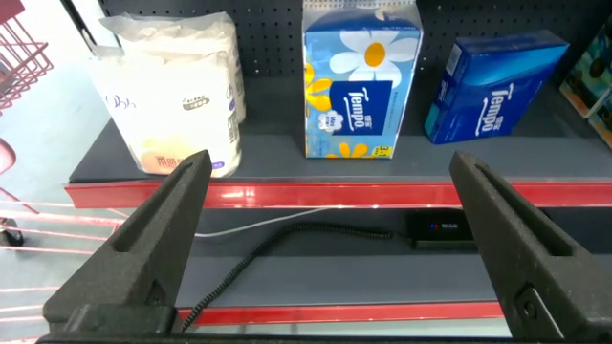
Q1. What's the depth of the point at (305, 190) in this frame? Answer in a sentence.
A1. Looking through the camera, the point at (305, 190) is about 0.459 metres away.

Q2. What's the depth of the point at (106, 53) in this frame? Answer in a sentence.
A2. Looking through the camera, the point at (106, 53) is about 0.382 metres away.

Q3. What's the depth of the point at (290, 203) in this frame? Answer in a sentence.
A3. Looking through the camera, the point at (290, 203) is about 0.467 metres away.

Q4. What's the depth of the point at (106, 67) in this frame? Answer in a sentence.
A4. Looking through the camera, the point at (106, 67) is about 0.370 metres away.

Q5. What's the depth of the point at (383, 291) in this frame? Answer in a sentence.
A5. Looking through the camera, the point at (383, 291) is about 0.743 metres away.

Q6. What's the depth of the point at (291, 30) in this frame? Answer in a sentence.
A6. Looking through the camera, the point at (291, 30) is about 0.574 metres away.

